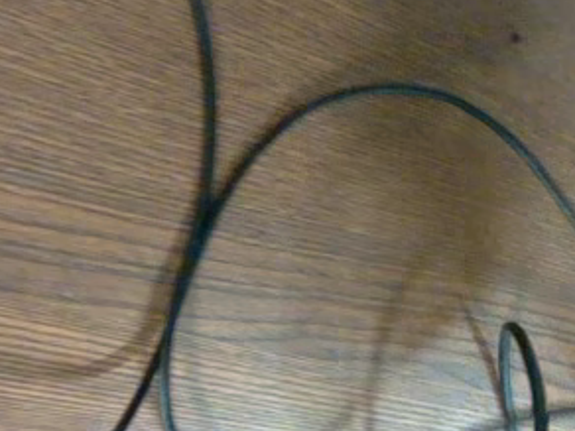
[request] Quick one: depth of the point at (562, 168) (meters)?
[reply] 0.249 m
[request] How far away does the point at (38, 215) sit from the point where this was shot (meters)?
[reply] 0.193 m
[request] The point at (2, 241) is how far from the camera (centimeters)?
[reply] 19.1 cm
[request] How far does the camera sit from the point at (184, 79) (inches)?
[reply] 7.9 in
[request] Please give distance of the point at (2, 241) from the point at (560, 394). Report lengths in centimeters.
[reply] 22.8 cm
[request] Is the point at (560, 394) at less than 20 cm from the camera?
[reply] no
